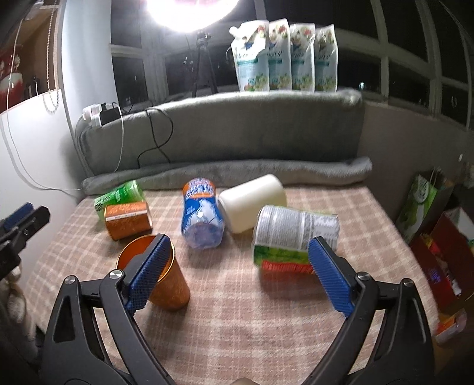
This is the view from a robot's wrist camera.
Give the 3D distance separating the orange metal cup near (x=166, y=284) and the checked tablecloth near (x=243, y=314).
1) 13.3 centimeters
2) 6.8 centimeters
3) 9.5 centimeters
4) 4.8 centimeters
3
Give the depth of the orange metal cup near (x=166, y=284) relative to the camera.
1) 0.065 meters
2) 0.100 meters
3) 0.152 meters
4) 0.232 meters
3
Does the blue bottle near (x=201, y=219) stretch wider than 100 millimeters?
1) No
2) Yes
1
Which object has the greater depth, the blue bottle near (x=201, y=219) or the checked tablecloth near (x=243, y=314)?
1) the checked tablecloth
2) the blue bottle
2
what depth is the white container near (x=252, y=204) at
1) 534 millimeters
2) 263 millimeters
2
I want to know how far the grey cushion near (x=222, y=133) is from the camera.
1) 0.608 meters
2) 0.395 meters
2
